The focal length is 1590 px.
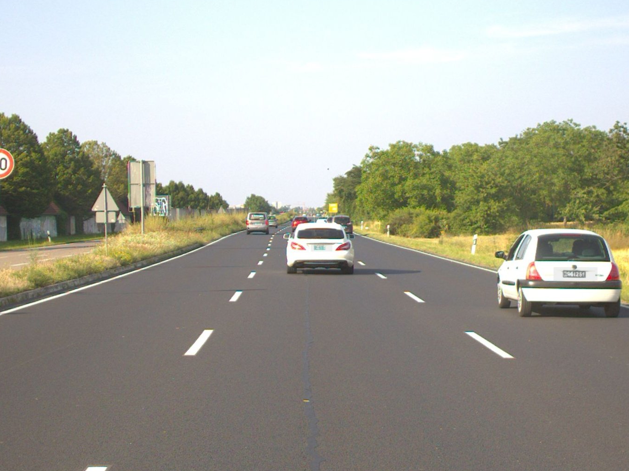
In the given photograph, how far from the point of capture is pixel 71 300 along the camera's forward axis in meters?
29.2

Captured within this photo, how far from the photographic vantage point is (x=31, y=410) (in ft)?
41.6

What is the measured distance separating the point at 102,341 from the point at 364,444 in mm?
9187

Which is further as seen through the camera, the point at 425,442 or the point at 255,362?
the point at 255,362

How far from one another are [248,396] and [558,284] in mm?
10973

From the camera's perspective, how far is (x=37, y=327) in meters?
22.1

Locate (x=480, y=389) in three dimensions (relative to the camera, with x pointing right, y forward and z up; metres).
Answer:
(1.51, 14.38, -1.40)

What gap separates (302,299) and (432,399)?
16.2m

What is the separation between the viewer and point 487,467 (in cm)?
994

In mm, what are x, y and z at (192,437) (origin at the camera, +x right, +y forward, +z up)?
(-846, 11012, -1394)

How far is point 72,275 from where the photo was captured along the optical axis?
3506 cm

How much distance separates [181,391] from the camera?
46.4 ft

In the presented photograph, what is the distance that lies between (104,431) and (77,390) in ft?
9.62

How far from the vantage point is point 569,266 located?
24.1 m

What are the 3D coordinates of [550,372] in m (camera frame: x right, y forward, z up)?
(2.35, 15.81, -1.36)

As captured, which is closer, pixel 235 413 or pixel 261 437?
pixel 261 437

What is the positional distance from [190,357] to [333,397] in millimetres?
4045

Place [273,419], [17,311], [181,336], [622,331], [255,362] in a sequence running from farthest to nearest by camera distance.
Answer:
1. [17,311]
2. [622,331]
3. [181,336]
4. [255,362]
5. [273,419]

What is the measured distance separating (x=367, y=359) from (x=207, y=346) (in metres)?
2.26

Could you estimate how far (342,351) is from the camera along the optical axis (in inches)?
722

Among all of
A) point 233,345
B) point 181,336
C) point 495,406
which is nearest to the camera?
point 495,406

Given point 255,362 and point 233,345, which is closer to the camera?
point 255,362

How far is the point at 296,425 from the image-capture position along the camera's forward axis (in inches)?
465
